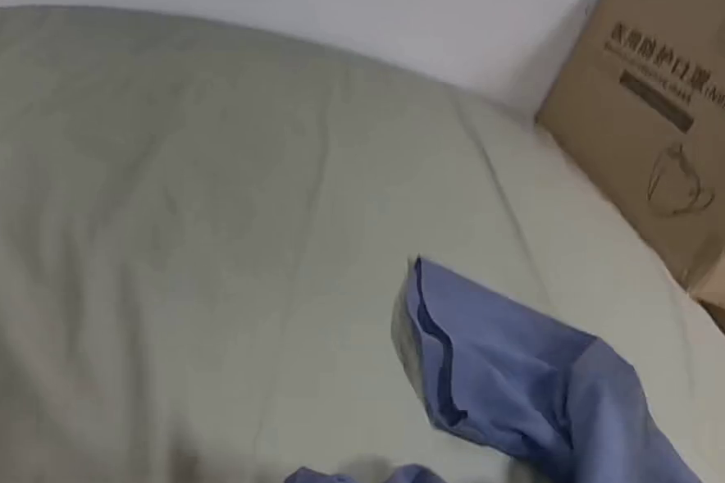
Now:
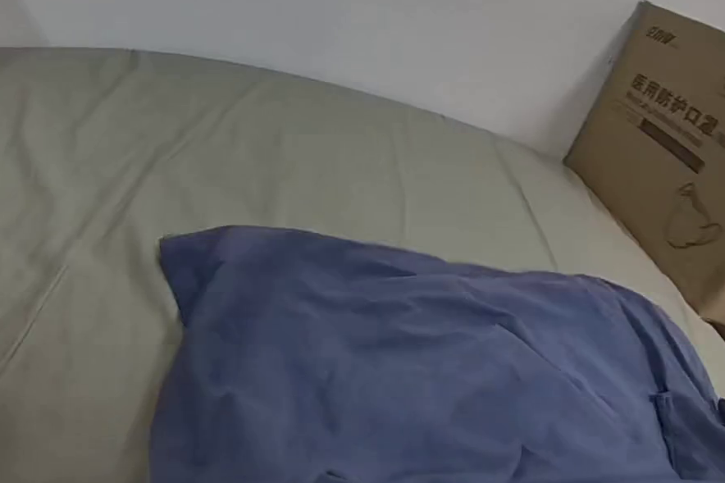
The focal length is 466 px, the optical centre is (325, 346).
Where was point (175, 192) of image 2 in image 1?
[25, 158]
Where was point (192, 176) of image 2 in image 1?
[53, 138]
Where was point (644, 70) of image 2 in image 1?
[624, 19]
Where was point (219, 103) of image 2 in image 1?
[121, 54]
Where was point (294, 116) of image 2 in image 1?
[209, 64]
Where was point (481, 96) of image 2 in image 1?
[441, 45]
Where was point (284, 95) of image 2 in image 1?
[204, 43]
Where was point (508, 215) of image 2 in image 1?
[462, 172]
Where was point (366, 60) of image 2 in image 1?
[307, 5]
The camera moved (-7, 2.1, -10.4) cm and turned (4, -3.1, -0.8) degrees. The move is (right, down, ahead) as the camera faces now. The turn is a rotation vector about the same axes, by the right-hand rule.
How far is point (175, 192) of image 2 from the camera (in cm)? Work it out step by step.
In image 1: (25, 158)
Lens distortion: too large to triangulate
Depth by eye: about 42.5 cm
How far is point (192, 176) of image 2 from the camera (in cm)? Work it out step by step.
In image 1: (53, 138)
Lens distortion: too large to triangulate
Depth by eye: about 45.4 cm
